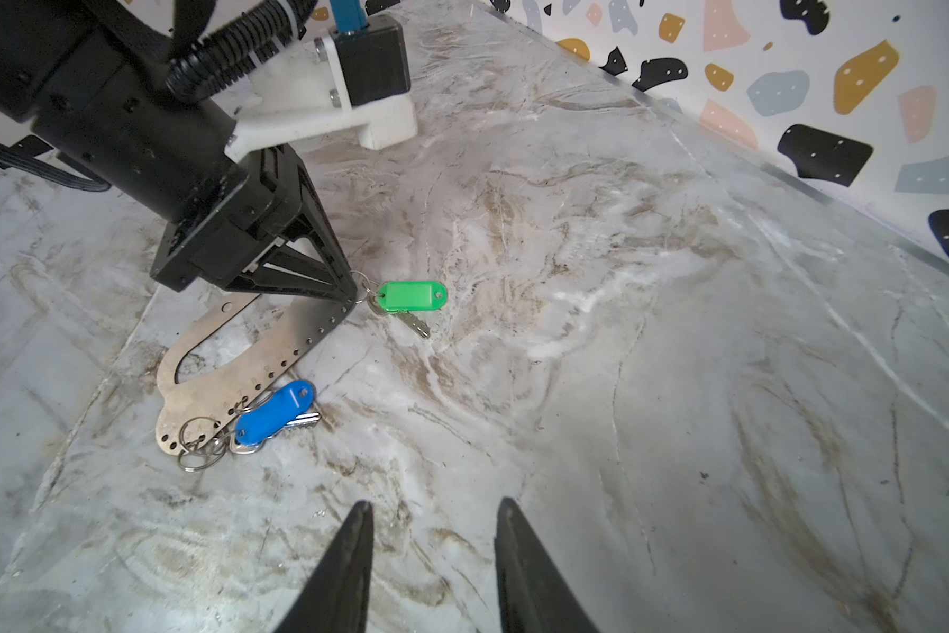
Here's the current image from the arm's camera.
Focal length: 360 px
In the image, is the blue-tagged key at 275,413 up or down from the green-tagged key at 411,296?
down
Judging by the photo, is the green-tagged key at 411,296 left of the gripper fingertips or right of them?
left
Is the blue-tagged key at 275,413 left or right of the fingertips from this viewpoint?
left
